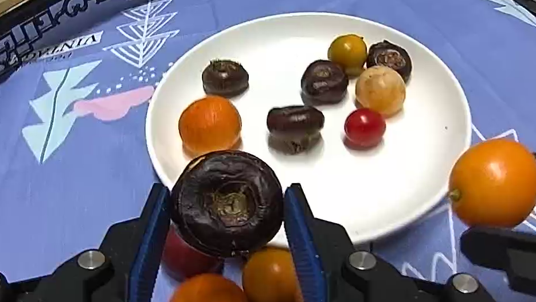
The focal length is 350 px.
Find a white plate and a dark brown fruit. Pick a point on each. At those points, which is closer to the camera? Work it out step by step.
White plate: pixel (375, 191), depth ~ 22.0 cm
Dark brown fruit: pixel (225, 199), depth ~ 11.9 cm
Depths: 11.9 < 22.0
Closer to the camera: dark brown fruit
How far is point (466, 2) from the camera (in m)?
0.382
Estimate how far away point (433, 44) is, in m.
0.335
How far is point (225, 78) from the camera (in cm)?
30.6
